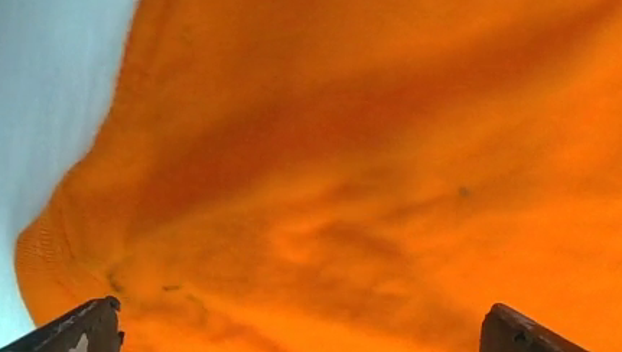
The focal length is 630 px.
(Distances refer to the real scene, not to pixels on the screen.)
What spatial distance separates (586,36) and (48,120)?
0.450 ft

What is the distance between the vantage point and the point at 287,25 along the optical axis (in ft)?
0.50

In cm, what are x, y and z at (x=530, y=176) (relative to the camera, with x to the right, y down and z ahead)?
(6.1, 0.1, 17.7)

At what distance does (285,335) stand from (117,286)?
0.171 ft

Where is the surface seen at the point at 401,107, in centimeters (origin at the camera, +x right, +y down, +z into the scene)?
(2.3, -1.7, 16.5)

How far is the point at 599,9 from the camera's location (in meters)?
0.16

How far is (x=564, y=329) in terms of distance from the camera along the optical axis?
201mm

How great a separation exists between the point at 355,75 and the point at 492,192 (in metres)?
0.05

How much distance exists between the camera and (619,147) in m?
0.18

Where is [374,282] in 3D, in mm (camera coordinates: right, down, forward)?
(19, 32, 185)

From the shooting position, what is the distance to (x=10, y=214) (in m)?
0.16

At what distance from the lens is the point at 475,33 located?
0.526 ft

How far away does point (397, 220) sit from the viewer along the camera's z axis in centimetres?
17.8

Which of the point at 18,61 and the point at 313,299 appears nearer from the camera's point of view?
the point at 18,61

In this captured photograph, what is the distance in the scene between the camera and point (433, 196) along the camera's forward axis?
0.579 ft

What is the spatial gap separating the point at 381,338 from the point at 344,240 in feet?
0.12

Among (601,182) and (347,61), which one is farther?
(601,182)

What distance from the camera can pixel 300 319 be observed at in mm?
186

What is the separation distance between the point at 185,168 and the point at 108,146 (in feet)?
0.07

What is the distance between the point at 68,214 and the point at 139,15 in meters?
0.06

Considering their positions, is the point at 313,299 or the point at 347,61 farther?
the point at 313,299
